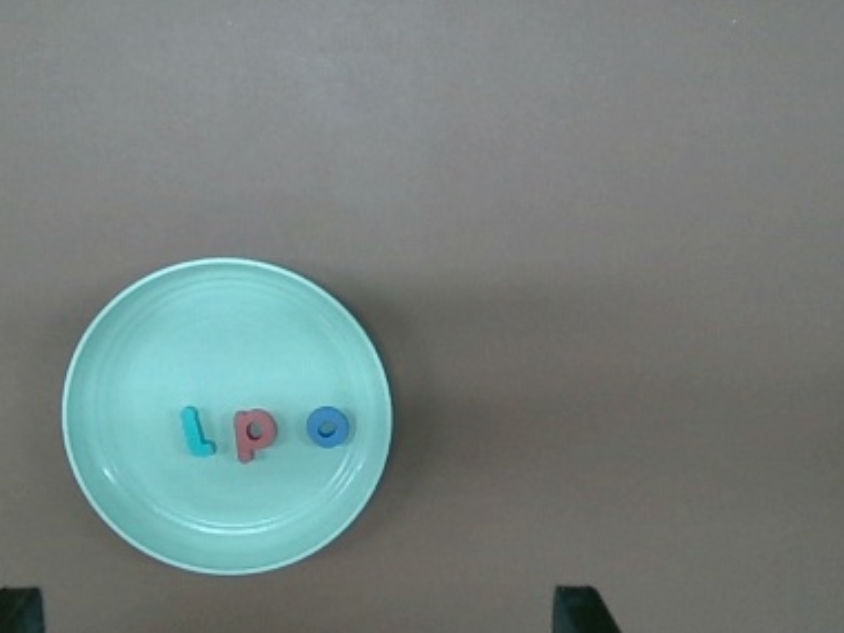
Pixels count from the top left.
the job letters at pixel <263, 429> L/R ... left
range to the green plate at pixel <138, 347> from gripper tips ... 0.384 meters
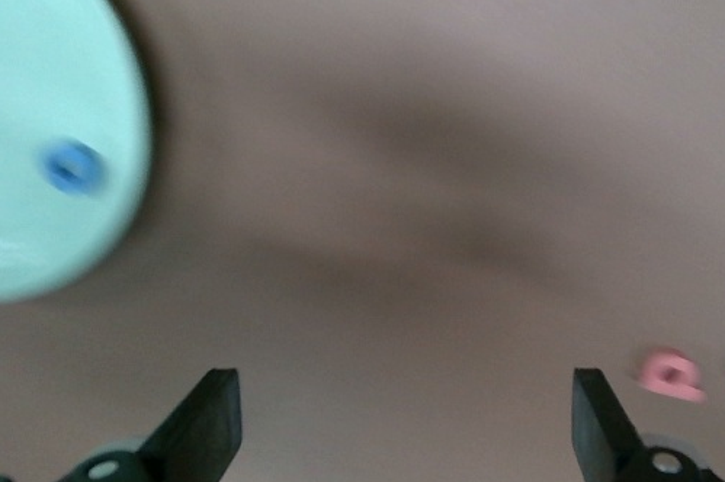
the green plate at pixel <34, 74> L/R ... left
